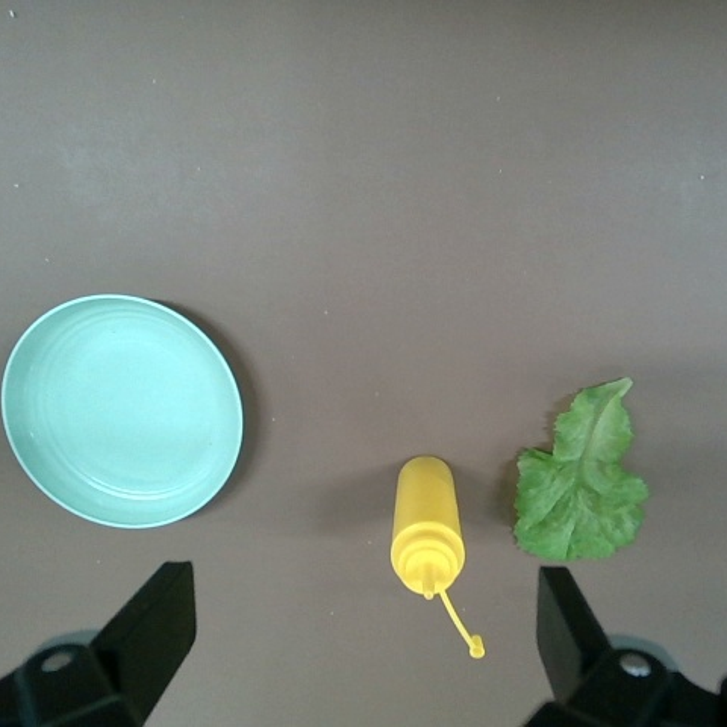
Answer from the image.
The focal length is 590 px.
Depth-wise, along the approach, the yellow squeeze bottle at (427, 553) lies in front of the fingers by 7.4in.
Measured along the approach axis, the fingertips are short of the leaf at (579, 500) by 12.8in.
Seen from the wrist camera, the mint-green plate at (124, 417) is offset from the fingertips by 9.0in left.
The left-right offset of the leaf at (579, 500) with respect to the end effector is 6.3in right.
Lining my fingers up with the yellow squeeze bottle at (427, 553) takes a sideways move of 0.9in right.
